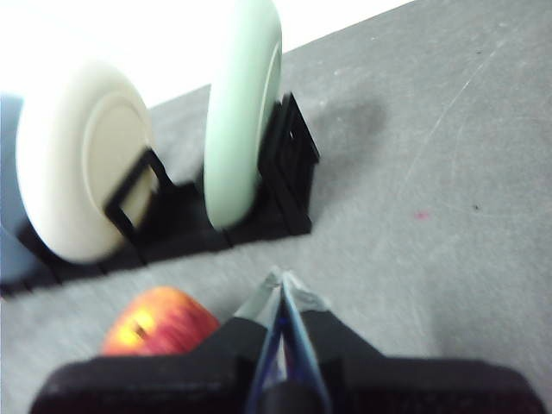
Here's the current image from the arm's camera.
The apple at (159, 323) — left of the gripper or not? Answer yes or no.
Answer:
yes
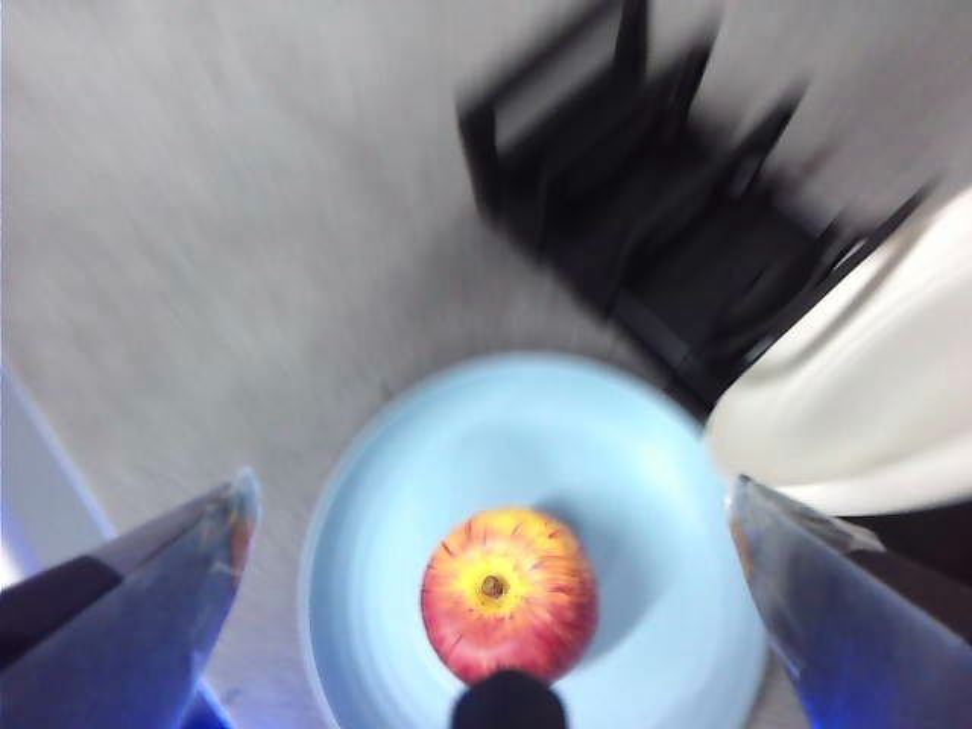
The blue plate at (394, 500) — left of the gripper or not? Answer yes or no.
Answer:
yes
